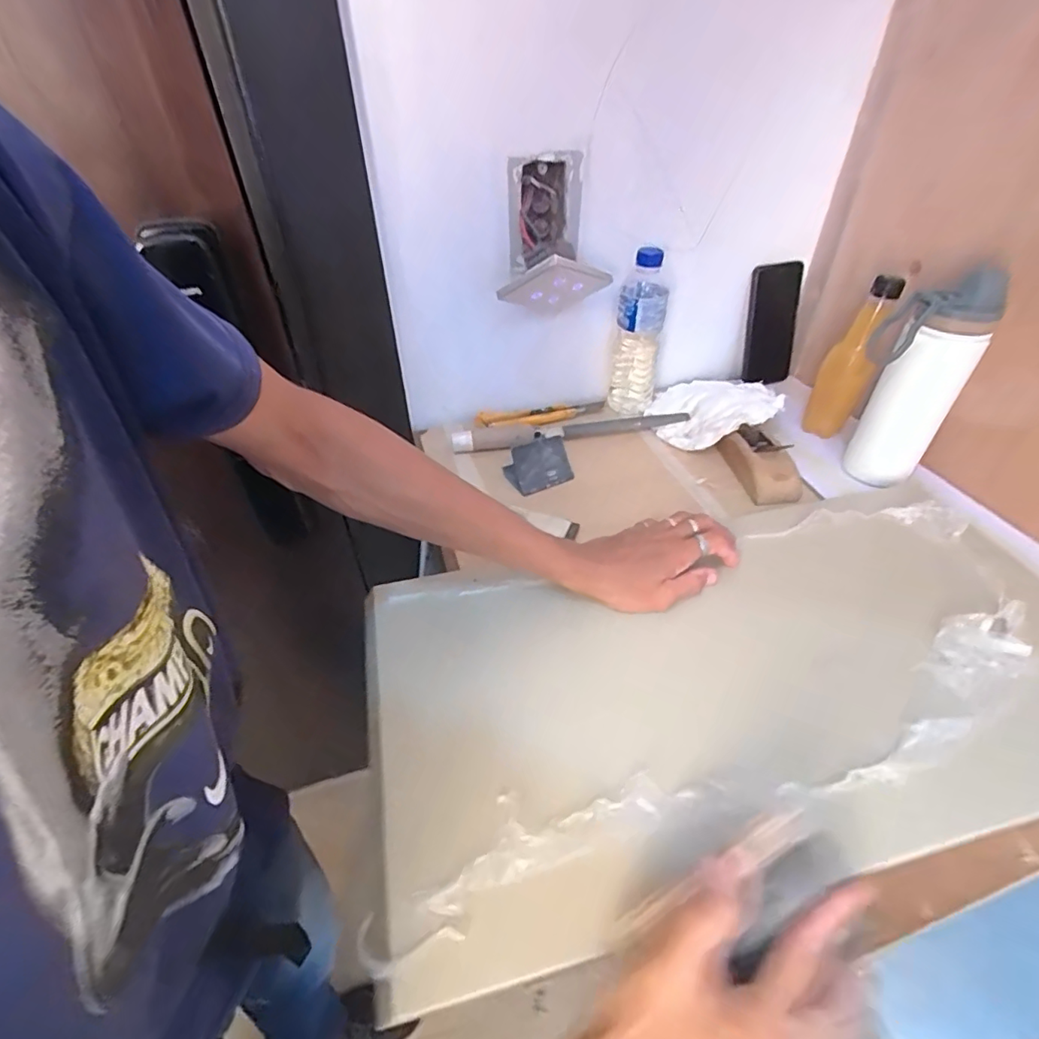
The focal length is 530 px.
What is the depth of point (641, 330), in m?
0.691
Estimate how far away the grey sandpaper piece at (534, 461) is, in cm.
64.4
